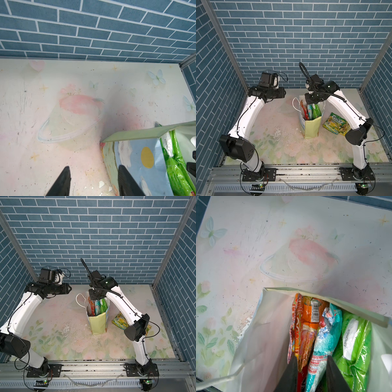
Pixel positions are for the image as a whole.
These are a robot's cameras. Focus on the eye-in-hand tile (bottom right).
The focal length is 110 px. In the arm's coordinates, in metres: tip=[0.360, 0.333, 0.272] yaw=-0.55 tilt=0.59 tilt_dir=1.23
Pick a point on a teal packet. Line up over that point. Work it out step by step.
Teal packet: pixel (327, 341)
Where the gripper would land: (320, 325)
Offset right in the picture ≈ 0.016 m
Offset up in the picture ≈ -0.002 m
Picture right, in the arm's axes = (cos(yaw), sin(yaw)) = (cos(-0.55), sin(-0.55)) = (0.853, -0.523)
Picture up, in the arm's axes = (-sin(yaw), cos(yaw)) = (0.523, 0.853)
Move = offset right × picture right + offset up × picture up = 0.016 × (0.853, -0.523) + (-0.002) × (0.523, 0.853) = (0.013, -0.010) m
New position = tip + move = (0.360, 0.333) + (0.013, -0.010) = (0.373, 0.323) m
Length of the move = √(0.013² + (-0.010)²) = 0.016 m
Already lined up (within 0.02 m)? 0.016 < 0.02, so yes
